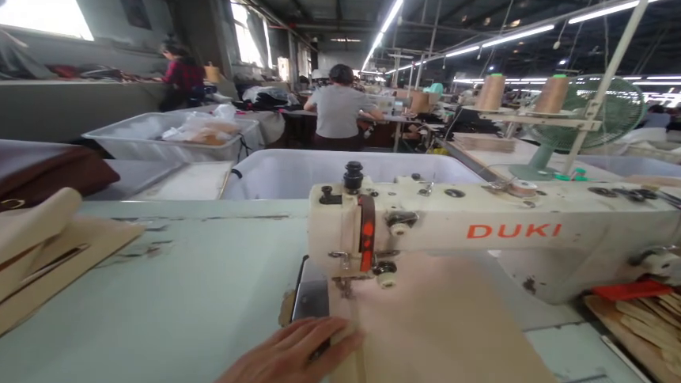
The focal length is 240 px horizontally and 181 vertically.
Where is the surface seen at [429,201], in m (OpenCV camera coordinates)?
(0.089, 0.013, 0.231)

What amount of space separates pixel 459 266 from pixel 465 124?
1315 millimetres

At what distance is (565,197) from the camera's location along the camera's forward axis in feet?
0.770

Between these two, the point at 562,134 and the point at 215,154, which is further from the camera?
the point at 215,154

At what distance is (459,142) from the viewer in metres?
1.274

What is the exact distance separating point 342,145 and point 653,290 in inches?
73.99

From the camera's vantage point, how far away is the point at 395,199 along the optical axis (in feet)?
0.764

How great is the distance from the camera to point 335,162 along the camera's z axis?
4.263 ft

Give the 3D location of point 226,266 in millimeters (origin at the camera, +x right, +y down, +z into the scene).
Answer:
(-161, 146, 426)

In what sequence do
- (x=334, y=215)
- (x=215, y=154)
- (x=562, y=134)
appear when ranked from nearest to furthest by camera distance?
(x=334, y=215), (x=562, y=134), (x=215, y=154)

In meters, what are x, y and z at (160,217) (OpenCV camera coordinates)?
(-0.339, 0.062, 0.573)

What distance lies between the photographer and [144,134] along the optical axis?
1.734m

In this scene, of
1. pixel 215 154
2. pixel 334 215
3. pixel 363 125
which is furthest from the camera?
pixel 363 125

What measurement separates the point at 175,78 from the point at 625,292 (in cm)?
450.7

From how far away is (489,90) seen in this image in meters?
0.497

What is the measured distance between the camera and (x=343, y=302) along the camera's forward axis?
34.9cm

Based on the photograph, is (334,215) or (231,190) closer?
(334,215)

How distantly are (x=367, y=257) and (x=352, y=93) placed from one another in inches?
71.23

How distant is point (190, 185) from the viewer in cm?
77.6

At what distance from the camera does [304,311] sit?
34.6 cm

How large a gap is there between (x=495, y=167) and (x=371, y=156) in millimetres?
641

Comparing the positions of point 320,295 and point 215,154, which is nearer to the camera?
point 320,295

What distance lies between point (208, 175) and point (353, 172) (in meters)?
0.715
